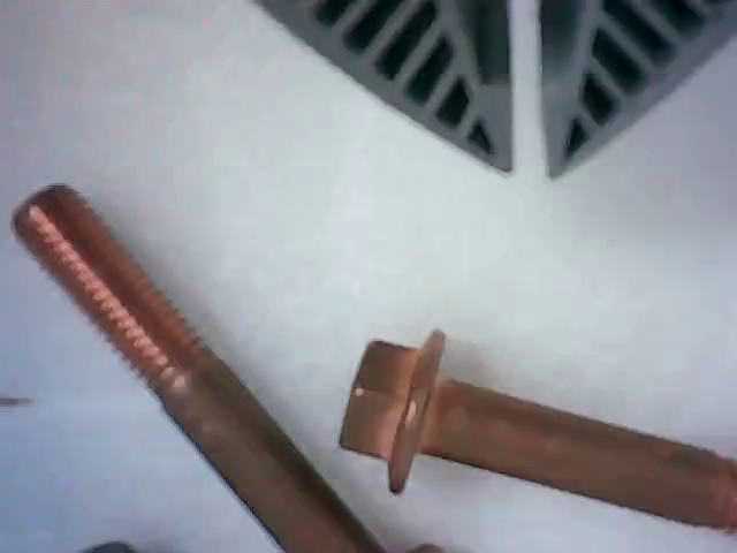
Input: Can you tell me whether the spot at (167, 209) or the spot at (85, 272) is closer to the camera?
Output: the spot at (85, 272)
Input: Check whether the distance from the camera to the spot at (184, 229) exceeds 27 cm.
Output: no
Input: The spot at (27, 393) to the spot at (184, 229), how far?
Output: 6.0 cm
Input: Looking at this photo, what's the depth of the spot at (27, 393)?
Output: 14.0 cm
